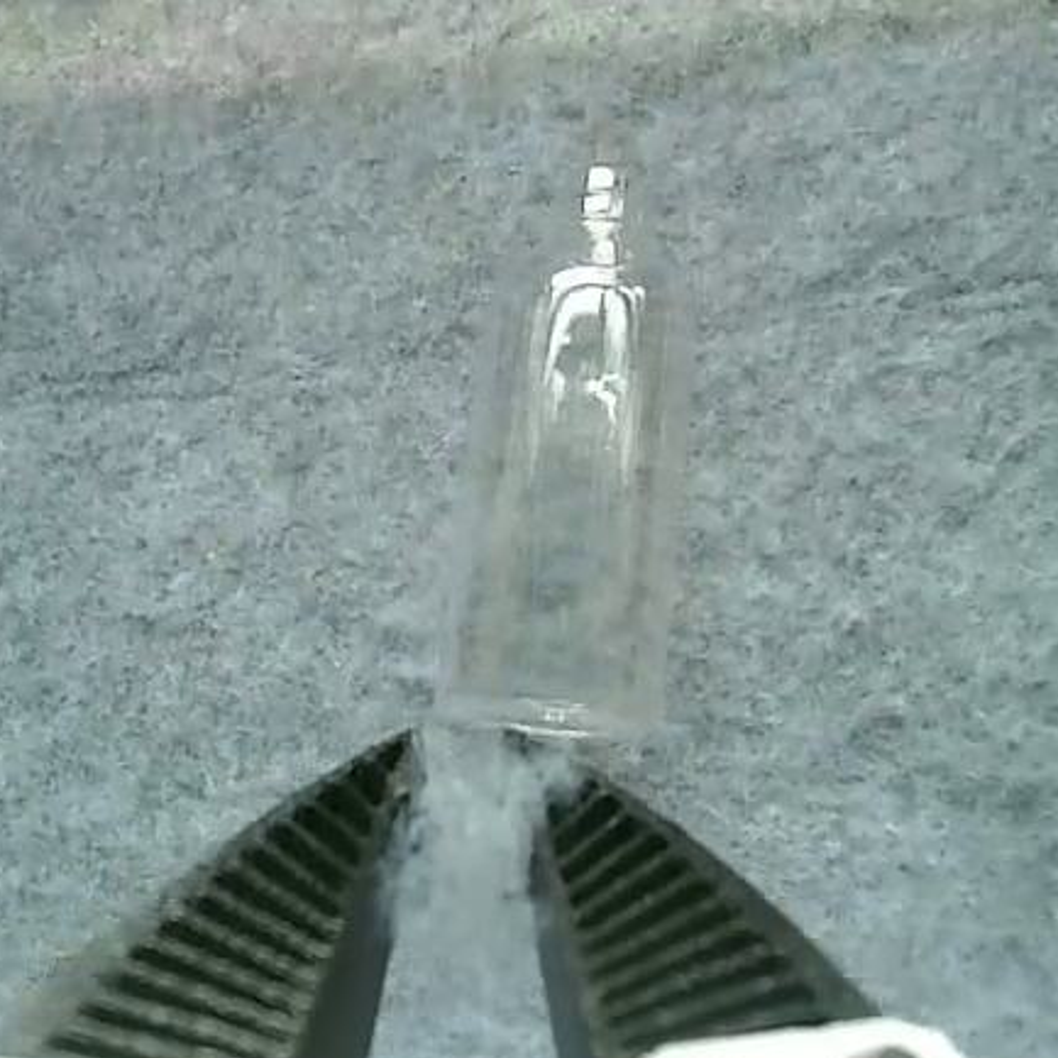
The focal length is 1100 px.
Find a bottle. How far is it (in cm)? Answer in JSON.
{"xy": [570, 507], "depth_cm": 22.8}
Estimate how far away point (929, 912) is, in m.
0.197
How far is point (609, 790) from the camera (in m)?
0.118
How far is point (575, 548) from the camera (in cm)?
22.6
